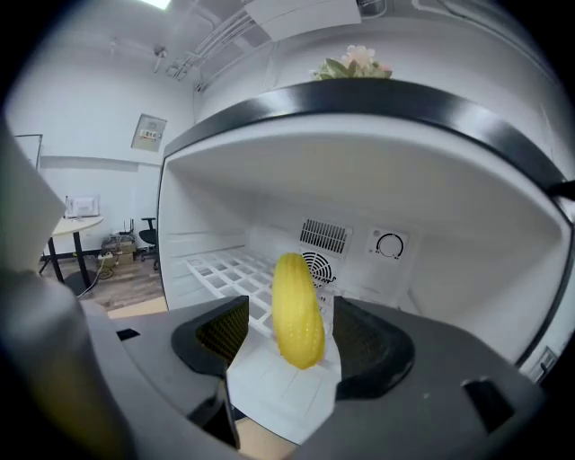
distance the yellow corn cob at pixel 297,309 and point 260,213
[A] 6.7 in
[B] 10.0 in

B

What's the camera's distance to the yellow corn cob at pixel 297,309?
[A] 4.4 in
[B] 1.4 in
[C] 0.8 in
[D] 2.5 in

A

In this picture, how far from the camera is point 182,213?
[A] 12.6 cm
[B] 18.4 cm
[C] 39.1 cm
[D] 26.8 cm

B

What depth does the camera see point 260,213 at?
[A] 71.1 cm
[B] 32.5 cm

B

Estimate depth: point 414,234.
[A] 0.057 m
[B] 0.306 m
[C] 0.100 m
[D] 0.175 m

D

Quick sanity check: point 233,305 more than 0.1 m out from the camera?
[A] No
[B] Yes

A

